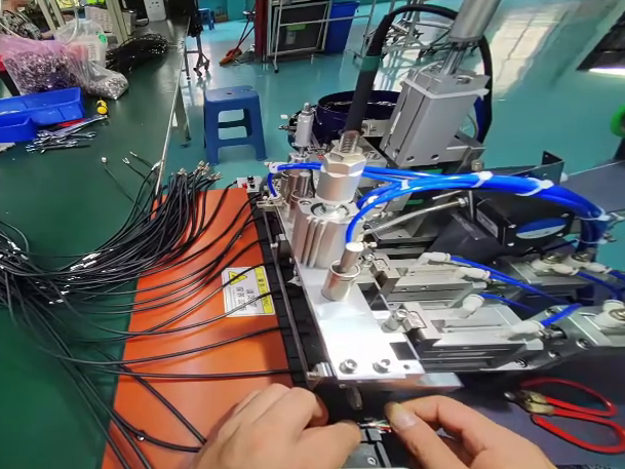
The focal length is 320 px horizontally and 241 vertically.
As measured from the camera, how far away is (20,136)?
2.049 feet

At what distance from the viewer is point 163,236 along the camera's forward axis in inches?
15.62

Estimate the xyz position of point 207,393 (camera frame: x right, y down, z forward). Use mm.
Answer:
(-85, 175, 254)

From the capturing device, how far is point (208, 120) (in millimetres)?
1888

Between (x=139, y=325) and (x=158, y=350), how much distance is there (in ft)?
0.14

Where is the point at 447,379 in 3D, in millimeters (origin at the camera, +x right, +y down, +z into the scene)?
(91, 142, 287)

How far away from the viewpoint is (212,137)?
1.91 m

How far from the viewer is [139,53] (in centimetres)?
131.4

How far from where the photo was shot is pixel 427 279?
0.36 metres

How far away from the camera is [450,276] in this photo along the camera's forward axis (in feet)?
1.20

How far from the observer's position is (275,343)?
308mm

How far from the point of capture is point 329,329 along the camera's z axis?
0.816 ft

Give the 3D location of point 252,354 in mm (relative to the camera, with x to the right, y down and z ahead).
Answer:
(-55, 145, 294)

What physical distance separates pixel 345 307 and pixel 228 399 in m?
0.14
